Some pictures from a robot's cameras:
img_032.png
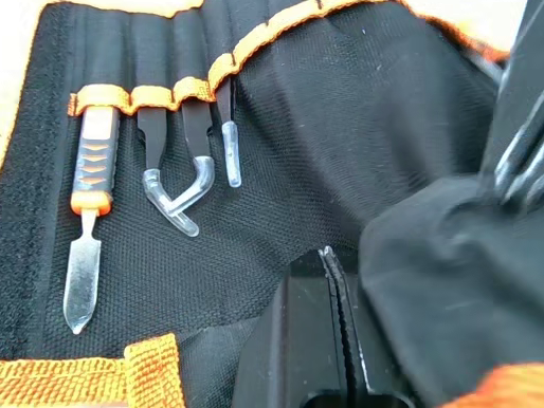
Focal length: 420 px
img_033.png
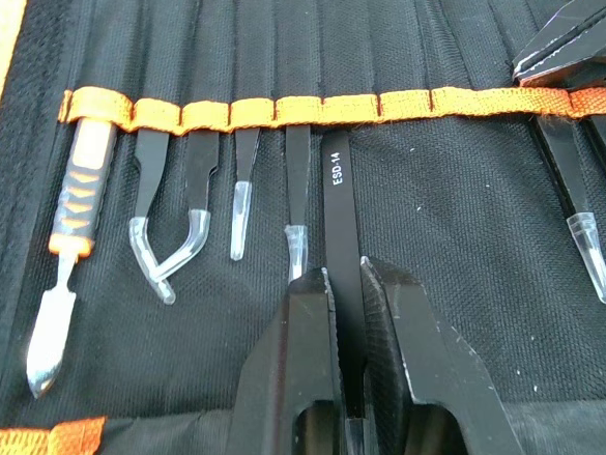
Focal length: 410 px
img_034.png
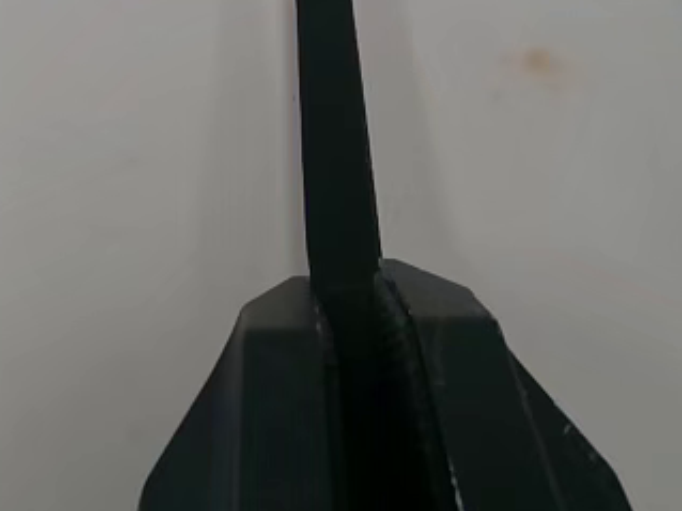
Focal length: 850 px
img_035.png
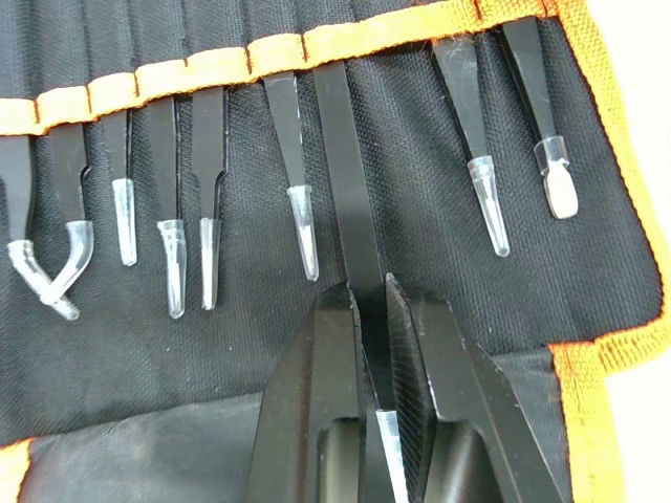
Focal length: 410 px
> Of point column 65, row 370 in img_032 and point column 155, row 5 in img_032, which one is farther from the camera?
point column 155, row 5 in img_032
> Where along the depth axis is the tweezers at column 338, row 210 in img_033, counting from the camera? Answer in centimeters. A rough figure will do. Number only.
11
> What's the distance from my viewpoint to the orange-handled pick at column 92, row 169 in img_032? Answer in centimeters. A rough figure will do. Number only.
11
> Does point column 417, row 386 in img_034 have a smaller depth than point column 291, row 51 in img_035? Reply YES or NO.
YES
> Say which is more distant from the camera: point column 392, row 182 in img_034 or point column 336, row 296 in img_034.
point column 392, row 182 in img_034
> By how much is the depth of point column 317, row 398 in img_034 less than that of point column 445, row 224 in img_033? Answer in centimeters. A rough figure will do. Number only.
5
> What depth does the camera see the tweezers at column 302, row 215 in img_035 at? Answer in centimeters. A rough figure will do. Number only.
11
